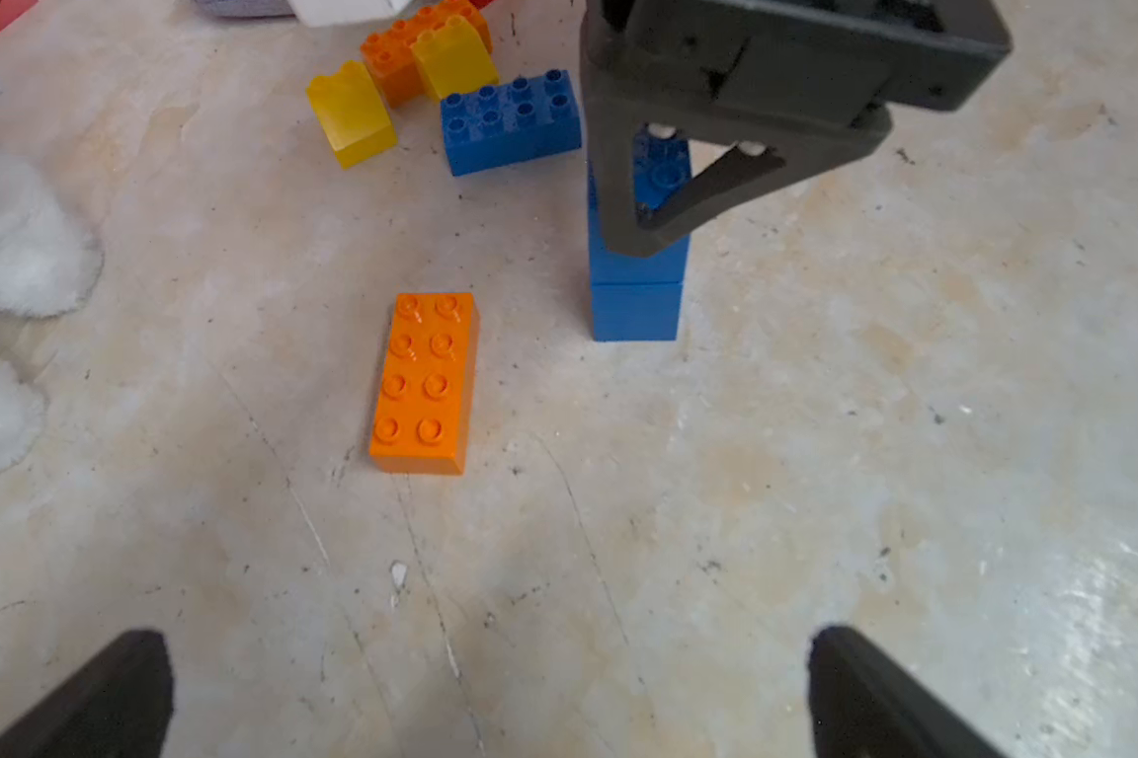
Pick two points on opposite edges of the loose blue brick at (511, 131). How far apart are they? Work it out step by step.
True size ≈ 3.6 cm
Edges: (501, 84), (518, 162)
Size in the image = √((518 - 501)² + (162 - 84)²) = 80 px
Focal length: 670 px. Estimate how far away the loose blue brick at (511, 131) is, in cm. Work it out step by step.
Depth = focal length · true size / size in the image = 670 · 3.6 / 80 = 30.1 cm
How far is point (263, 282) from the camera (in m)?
0.31
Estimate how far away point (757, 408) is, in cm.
24.1
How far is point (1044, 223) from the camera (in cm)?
25.9
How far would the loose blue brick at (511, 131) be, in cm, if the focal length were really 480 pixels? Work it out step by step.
Depth = focal length · true size / size in the image = 480 · 3.6 / 80 = 21.6 cm
